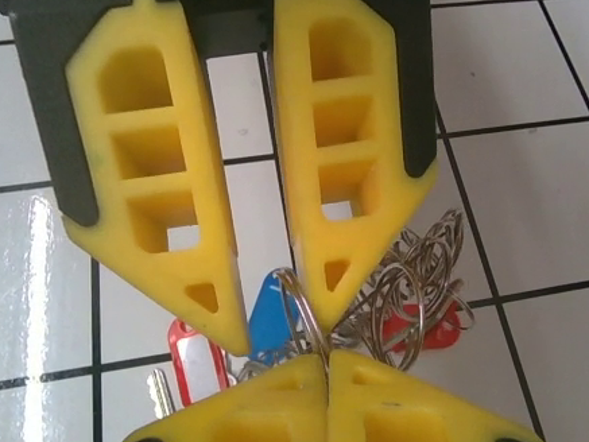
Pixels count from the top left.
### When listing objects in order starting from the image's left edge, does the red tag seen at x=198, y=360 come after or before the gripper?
before

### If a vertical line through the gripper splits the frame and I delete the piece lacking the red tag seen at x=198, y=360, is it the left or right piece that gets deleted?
right

